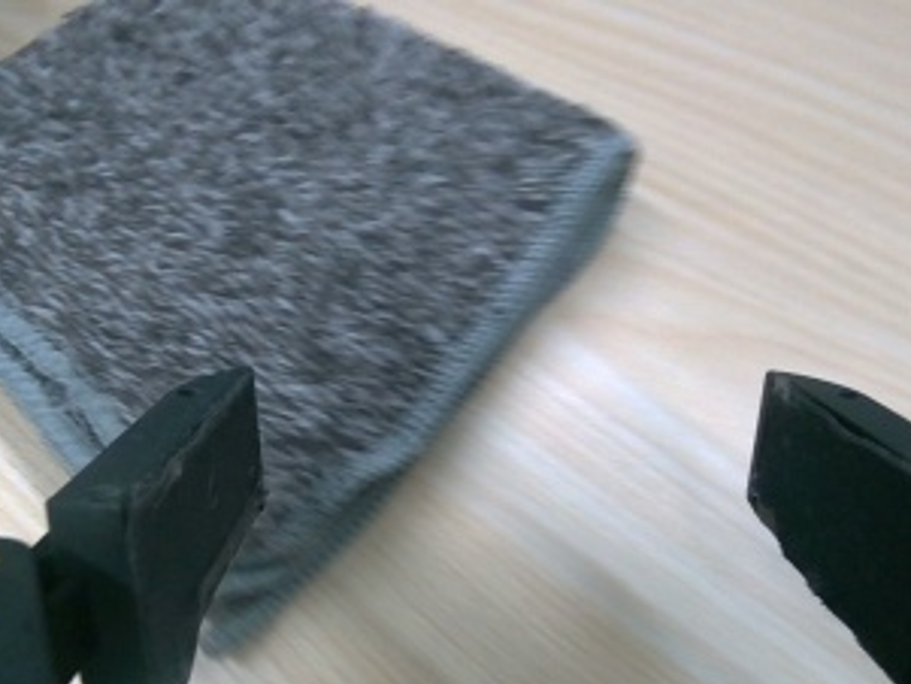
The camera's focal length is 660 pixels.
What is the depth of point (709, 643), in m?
0.120
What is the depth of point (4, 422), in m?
0.139
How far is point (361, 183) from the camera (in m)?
0.143
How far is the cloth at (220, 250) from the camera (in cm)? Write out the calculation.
Actual size ≈ 12.1 cm
Opposite edges: (28, 414), (456, 49)
Size in the image = √((456 - 28)² + (414 - 49)²) = 563 px
Distance from the camera = focal length · actual size / size in the image = 660 · 12.1 / 563 = 14.2 cm
